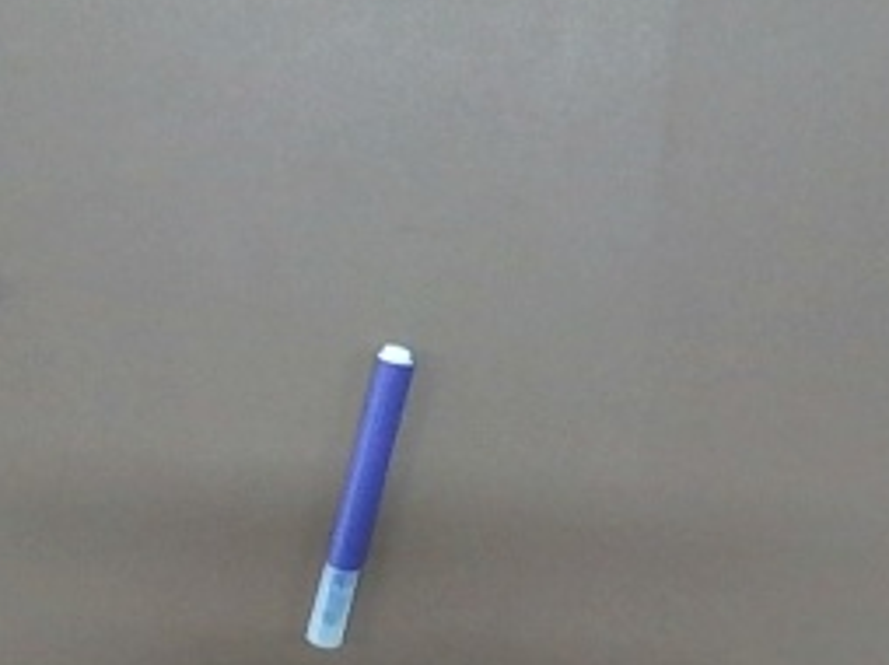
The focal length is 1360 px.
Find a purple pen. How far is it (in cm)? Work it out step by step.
Position in the image: (390, 379)
Edge pixels: (323, 644), (397, 349)
Size in pixels = sqrt((397 - 323)^2 + (644 - 349)^2) = 304 px
Actual size ≈ 13.2 cm
Distance from the camera = focal length * actual size / size in pixels = 1360 * 13.2 / 304 = 59.1 cm
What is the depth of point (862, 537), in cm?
57.7
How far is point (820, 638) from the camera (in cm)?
58.3
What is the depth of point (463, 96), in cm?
55.9
